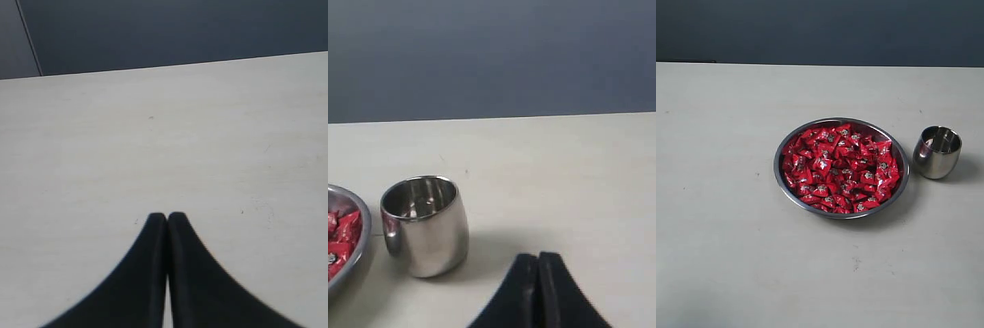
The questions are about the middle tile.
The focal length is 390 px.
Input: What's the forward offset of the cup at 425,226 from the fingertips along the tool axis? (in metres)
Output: 0.192 m along the approach axis.
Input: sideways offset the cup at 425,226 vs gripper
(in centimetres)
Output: Should be 9.2 cm left.
